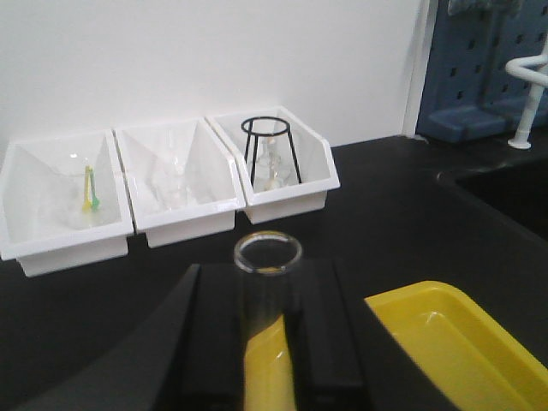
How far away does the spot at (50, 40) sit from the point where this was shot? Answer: The spot at (50, 40) sits about 636 mm away.
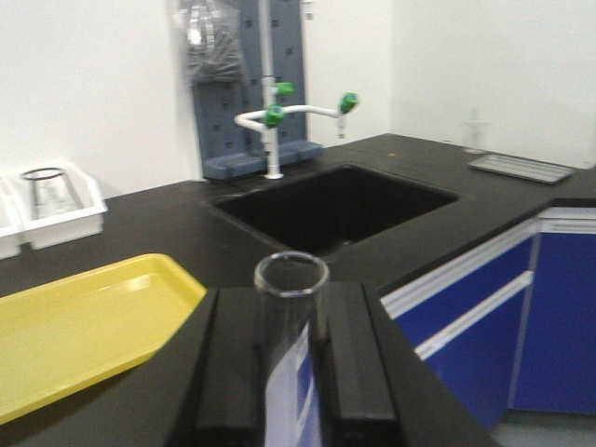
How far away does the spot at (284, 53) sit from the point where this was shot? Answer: The spot at (284, 53) sits about 1403 mm away.
